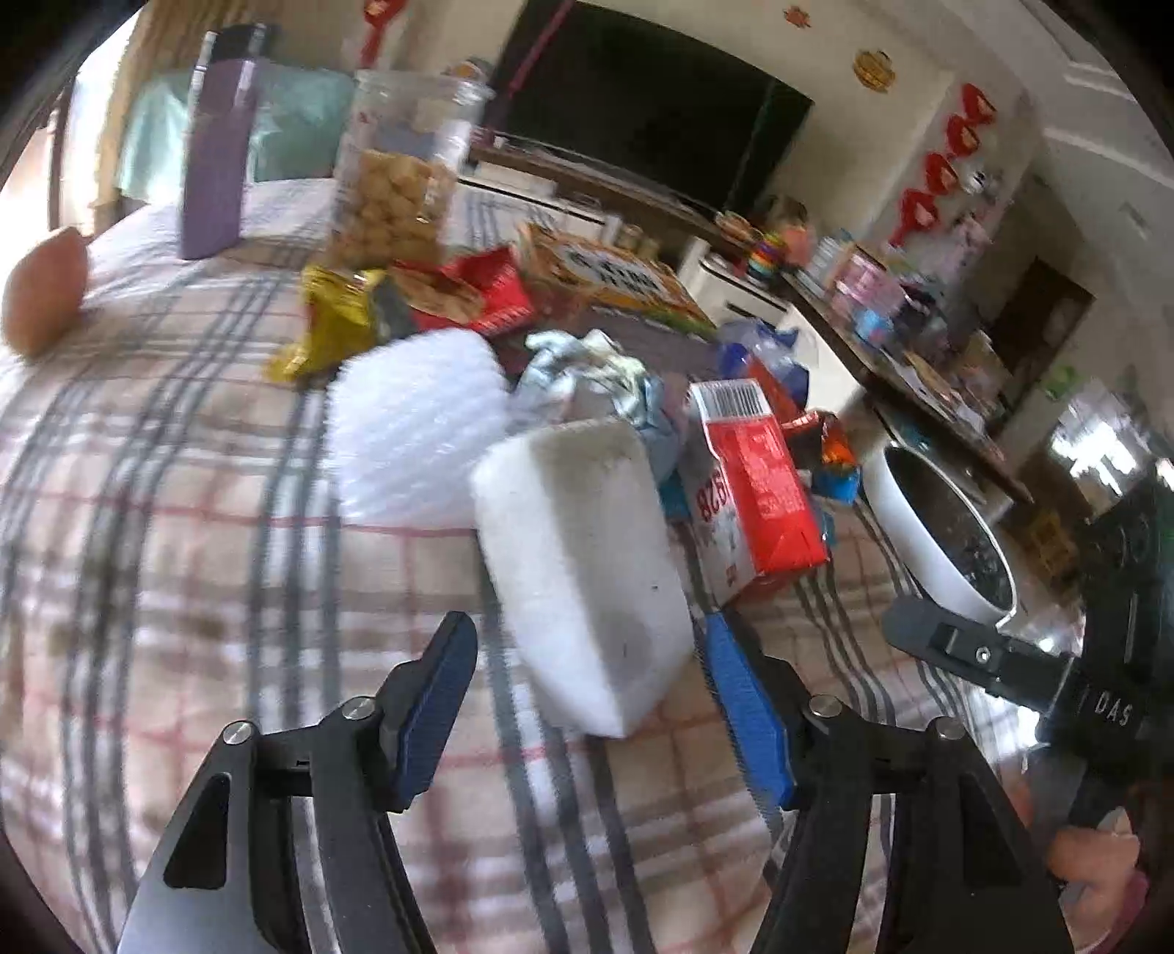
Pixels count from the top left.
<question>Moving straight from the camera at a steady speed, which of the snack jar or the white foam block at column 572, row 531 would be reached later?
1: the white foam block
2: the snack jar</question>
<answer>2: the snack jar</answer>
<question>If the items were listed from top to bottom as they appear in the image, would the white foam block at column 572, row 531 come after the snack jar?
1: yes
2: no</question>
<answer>1: yes</answer>
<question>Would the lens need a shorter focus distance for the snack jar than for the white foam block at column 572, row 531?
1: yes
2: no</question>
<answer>2: no</answer>
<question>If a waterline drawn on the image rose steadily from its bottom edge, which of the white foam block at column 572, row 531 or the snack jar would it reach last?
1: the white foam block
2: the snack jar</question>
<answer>2: the snack jar</answer>
